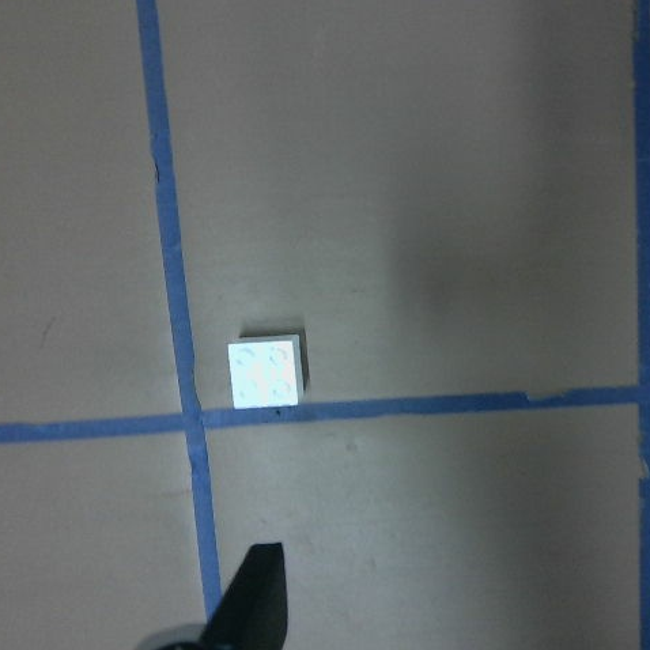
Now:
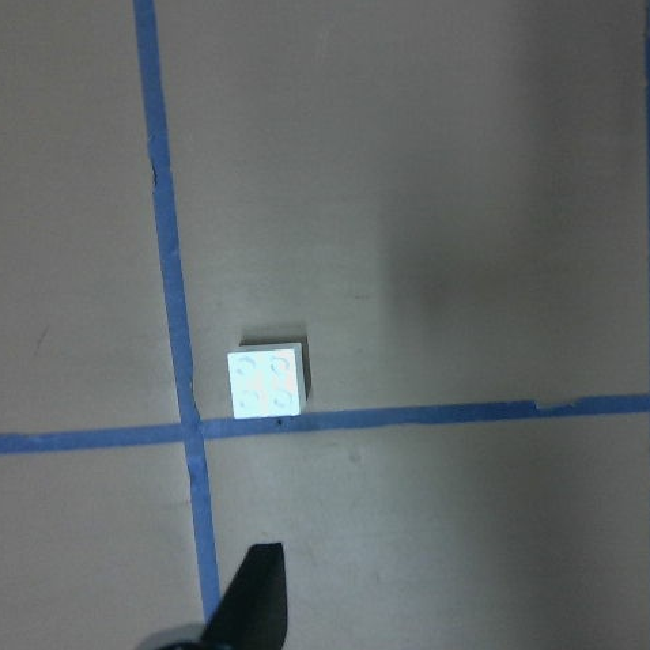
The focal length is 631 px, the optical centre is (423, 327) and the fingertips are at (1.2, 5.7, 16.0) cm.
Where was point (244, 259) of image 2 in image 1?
[244, 253]
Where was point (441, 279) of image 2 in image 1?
[438, 273]
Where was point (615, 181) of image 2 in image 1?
[604, 180]
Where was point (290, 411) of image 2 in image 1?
[288, 401]
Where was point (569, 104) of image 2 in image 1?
[558, 107]
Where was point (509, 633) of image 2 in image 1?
[500, 615]
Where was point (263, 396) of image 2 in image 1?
[262, 386]
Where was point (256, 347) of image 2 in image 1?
[255, 339]
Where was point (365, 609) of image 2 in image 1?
[360, 594]
